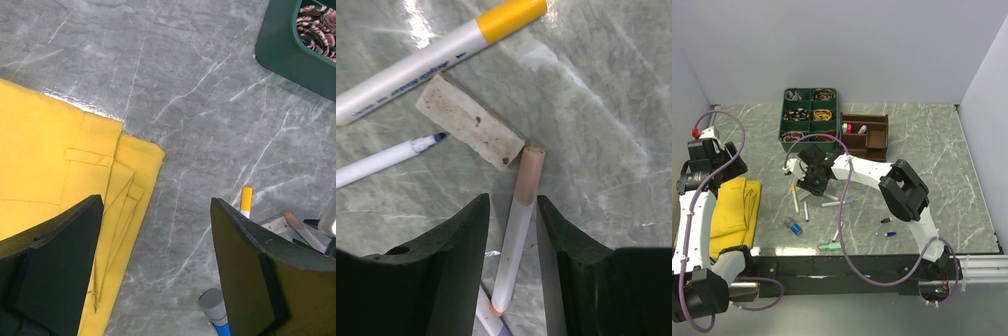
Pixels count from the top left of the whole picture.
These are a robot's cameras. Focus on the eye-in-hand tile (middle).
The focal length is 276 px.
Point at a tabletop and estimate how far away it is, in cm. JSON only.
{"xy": [642, 105], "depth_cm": 14.3}
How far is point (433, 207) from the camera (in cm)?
16.7
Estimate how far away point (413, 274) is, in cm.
5.1
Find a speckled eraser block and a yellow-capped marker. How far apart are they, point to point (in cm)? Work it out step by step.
Speckled eraser block: at (470, 122), depth ≈ 13.4 cm
Yellow-capped marker: at (432, 59), depth ≈ 12.4 cm
Offset across the image ≈ 3.1 cm
Depth offset = 13.4 − 12.4 = 1.0 cm
Straight-line distance = √(offset across the image² + depth offset²) = √(3.1² + 1.0²) = 3.3 cm
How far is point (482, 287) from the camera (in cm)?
19.4
